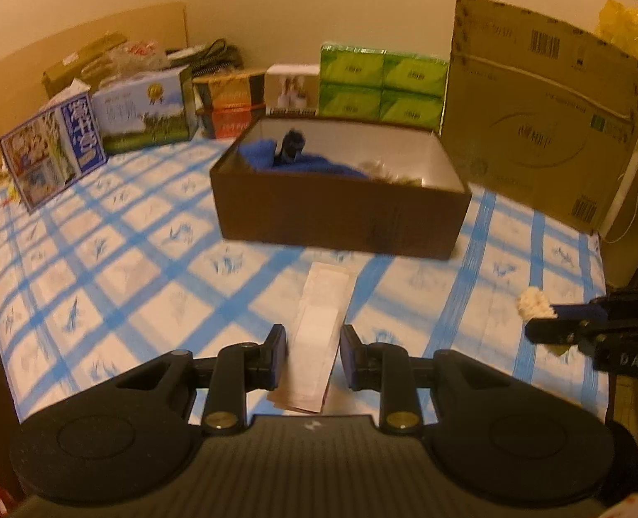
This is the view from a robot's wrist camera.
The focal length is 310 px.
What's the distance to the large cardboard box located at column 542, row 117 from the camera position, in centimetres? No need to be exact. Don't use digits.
Forty-two centimetres
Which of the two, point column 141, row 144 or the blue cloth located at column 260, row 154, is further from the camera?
Point column 141, row 144
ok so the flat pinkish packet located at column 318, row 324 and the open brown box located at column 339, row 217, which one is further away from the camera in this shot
The open brown box
